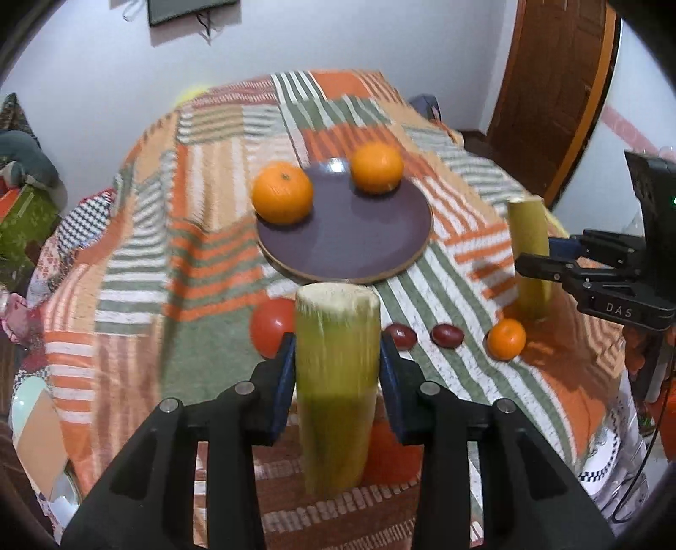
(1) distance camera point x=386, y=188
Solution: 29.0 centimetres
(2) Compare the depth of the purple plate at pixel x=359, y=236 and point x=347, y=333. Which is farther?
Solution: the purple plate at pixel x=359, y=236
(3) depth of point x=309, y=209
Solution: 27.1 centimetres
